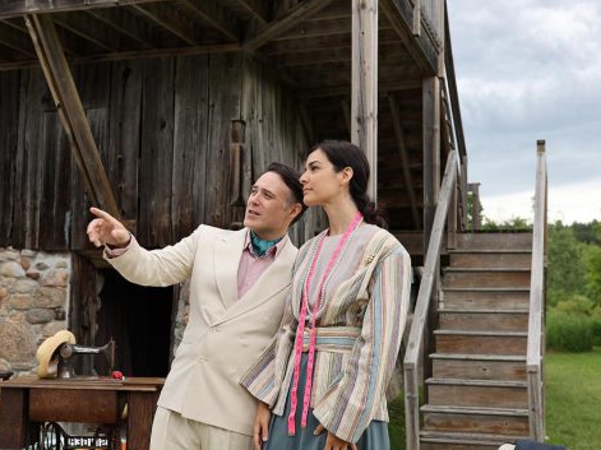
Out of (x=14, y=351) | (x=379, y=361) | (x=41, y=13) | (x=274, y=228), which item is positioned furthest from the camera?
(x=14, y=351)

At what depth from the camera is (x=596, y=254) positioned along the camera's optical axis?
26243mm

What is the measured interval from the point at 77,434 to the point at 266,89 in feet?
11.5

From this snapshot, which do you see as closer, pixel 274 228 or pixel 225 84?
pixel 274 228

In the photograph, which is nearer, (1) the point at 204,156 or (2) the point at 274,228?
(2) the point at 274,228

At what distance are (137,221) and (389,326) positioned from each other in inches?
227

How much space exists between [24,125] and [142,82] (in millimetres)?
1235

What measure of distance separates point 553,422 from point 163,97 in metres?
5.58

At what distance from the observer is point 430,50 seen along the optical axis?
865 centimetres

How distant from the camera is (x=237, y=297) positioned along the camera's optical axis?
284 centimetres

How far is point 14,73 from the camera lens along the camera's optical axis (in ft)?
27.5

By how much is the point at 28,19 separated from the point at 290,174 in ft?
15.0

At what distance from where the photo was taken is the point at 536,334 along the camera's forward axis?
6380mm

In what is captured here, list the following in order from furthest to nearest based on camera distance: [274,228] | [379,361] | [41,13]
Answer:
[41,13], [274,228], [379,361]

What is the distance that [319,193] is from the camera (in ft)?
8.84

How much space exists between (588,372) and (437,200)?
9057 millimetres

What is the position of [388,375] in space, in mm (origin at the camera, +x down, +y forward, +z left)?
(407, 2479, -237)

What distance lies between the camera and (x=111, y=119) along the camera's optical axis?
8073 mm

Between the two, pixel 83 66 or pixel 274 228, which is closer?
pixel 274 228

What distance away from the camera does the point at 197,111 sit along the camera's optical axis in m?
7.80

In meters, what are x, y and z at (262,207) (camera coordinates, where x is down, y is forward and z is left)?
(-0.06, 2.86, 0.12)

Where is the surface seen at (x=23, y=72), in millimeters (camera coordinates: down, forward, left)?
(-1431, 8355, 2587)

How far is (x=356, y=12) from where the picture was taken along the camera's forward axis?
5.93m
